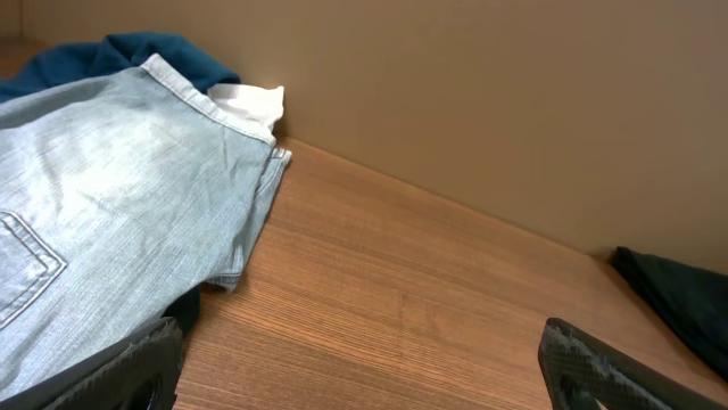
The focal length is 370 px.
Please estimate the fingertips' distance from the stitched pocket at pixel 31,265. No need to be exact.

9 in in a straight line.

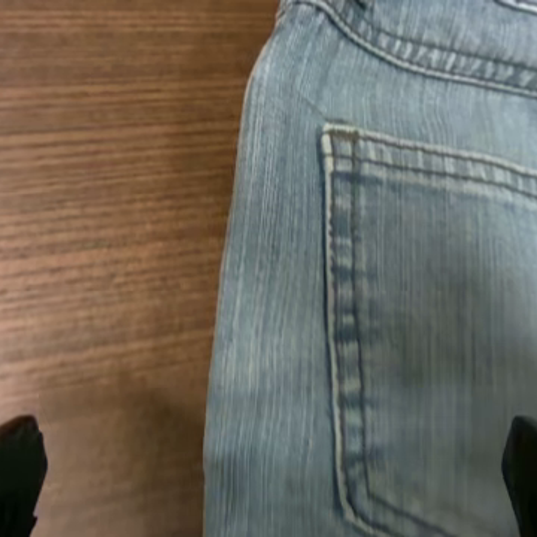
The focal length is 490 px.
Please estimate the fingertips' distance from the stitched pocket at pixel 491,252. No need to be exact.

4 in in a straight line.

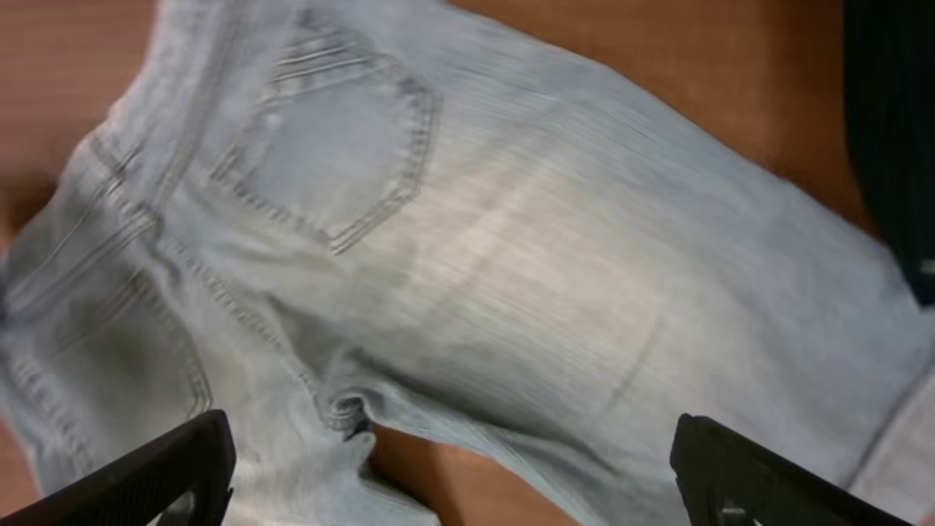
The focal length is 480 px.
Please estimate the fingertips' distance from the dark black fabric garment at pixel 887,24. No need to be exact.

10 in in a straight line.

